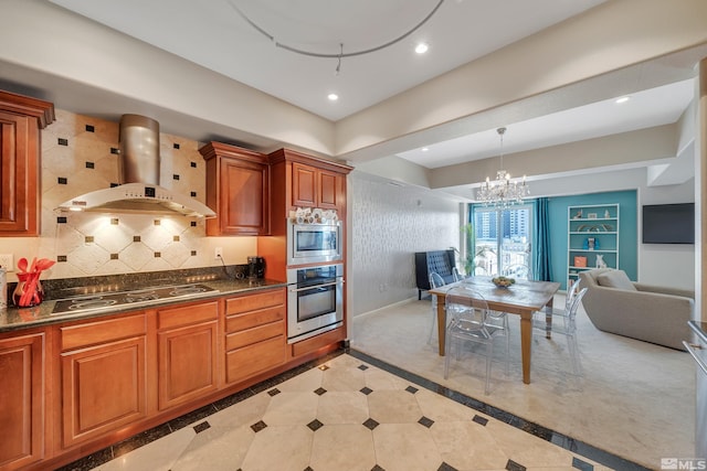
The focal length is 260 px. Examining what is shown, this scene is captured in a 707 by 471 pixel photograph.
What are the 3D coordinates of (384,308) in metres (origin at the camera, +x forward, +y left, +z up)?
(5.05, -0.61, -1.40)

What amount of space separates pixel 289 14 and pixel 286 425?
2.90 m

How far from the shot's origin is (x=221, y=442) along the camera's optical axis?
1835 mm

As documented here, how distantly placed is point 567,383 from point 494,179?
11.0 ft

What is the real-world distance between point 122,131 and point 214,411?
7.83ft

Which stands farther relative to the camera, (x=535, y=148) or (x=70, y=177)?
(x=535, y=148)

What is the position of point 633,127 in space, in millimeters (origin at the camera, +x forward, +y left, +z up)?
(3492, -3723, 1439)

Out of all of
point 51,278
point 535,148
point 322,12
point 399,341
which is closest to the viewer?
point 322,12

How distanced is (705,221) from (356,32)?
241cm

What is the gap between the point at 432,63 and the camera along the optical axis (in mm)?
2174

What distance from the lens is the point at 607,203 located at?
5.52 meters

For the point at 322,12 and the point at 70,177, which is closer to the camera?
the point at 322,12

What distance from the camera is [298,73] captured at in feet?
7.50

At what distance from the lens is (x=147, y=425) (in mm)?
1951

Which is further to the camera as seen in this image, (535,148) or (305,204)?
(535,148)

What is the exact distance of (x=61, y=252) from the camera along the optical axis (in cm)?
205

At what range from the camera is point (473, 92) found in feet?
7.07

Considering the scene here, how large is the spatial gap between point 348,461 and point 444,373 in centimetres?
137

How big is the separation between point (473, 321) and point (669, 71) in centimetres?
241

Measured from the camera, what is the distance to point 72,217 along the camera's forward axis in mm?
2094

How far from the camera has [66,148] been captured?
6.77 ft

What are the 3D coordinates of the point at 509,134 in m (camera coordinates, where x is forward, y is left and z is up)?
(3.72, -2.21, 1.44)

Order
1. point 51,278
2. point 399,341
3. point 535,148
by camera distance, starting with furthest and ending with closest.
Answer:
point 535,148 > point 399,341 > point 51,278
